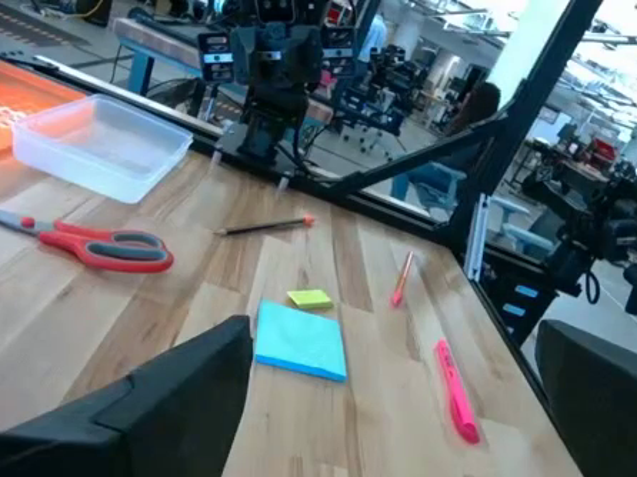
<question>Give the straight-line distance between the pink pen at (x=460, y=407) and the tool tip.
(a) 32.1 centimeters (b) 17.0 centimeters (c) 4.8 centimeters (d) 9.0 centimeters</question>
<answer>(a) 32.1 centimeters</answer>
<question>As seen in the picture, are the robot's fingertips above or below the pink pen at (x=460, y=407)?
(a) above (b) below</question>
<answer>(a) above</answer>
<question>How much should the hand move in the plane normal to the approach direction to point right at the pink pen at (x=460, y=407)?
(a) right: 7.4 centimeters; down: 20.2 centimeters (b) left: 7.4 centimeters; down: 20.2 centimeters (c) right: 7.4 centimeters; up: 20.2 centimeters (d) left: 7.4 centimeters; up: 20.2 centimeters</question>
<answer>(a) right: 7.4 centimeters; down: 20.2 centimeters</answer>
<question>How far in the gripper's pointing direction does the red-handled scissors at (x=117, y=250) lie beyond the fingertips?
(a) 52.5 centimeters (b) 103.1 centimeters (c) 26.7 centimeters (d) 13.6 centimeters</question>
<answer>(c) 26.7 centimeters</answer>
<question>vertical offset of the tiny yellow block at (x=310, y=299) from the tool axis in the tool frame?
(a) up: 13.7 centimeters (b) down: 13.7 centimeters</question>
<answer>(b) down: 13.7 centimeters</answer>
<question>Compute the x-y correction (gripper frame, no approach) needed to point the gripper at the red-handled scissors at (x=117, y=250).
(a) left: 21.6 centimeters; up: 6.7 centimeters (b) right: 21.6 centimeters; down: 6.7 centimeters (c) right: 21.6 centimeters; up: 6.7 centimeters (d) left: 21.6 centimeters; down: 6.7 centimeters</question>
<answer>(d) left: 21.6 centimeters; down: 6.7 centimeters</answer>
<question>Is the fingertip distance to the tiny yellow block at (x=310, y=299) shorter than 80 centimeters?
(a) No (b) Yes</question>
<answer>(b) Yes</answer>
